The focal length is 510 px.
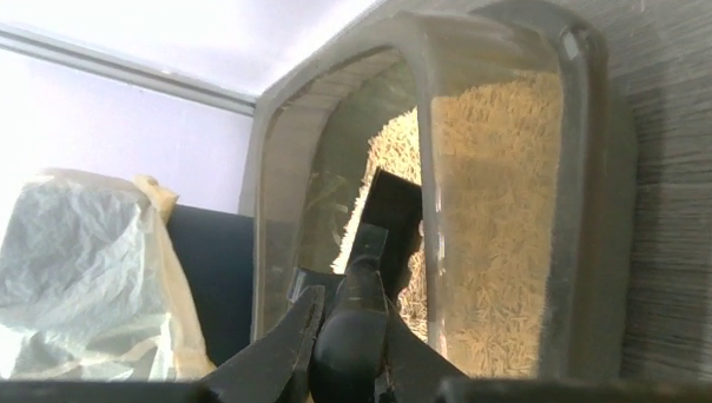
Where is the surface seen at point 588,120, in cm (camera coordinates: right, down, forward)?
(7.8, -2.7, 17.3)

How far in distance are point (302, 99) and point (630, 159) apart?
18.8 centimetres

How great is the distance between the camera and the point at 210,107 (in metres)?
0.917

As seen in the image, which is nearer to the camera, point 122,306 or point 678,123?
point 678,123

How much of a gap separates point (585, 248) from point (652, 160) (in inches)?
3.01

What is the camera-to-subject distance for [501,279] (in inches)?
6.65

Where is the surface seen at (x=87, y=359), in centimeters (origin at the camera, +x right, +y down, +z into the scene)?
(-18.3, 10.8, 33.9)

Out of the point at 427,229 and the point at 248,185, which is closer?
the point at 427,229

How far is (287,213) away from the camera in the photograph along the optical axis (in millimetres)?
373

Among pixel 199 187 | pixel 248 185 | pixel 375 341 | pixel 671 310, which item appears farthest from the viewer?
pixel 199 187

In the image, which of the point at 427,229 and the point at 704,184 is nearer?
the point at 427,229

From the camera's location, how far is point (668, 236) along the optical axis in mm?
202

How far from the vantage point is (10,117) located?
774 mm

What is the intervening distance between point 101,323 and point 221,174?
60.6 centimetres

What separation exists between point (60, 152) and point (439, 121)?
803 mm

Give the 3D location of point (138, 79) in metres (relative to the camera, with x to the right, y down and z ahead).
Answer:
(-0.358, -0.200, 0.848)

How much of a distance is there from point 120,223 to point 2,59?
1.878 feet

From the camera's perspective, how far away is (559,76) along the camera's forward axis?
186mm

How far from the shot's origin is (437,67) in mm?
175

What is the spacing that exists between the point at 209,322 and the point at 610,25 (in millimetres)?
337

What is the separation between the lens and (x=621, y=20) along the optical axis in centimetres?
24.5

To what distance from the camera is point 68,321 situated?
0.332 m

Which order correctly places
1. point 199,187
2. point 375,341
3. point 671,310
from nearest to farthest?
1. point 375,341
2. point 671,310
3. point 199,187
